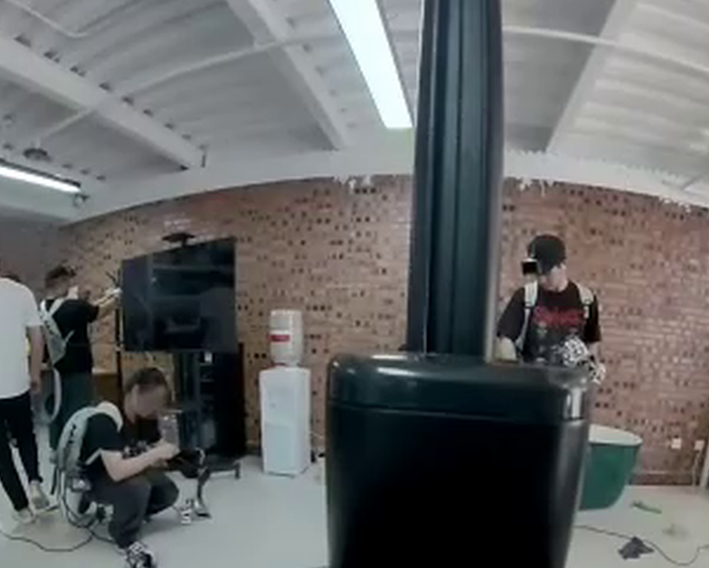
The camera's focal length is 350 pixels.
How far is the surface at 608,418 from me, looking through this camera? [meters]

Looking through the camera, the surface at 608,418 is about 2.11 m away.

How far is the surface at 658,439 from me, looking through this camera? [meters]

Looking through the camera, the surface at 658,439 is about 1.95 m away.

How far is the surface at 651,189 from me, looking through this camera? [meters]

Looking through the camera, the surface at 651,189 is about 2.27 m away.

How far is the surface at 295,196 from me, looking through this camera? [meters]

Looking through the camera, the surface at 295,196 is about 3.03 m away.

